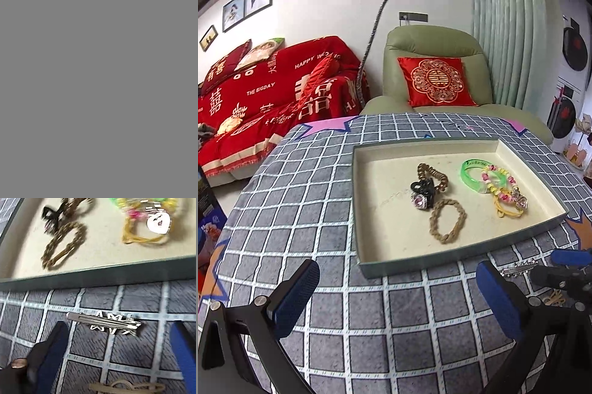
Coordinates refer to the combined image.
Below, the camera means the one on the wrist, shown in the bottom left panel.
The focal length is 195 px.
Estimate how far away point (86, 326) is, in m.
0.16
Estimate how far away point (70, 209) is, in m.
0.23
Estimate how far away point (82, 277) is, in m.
0.16
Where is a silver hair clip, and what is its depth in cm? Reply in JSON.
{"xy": [103, 324], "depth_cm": 15.6}
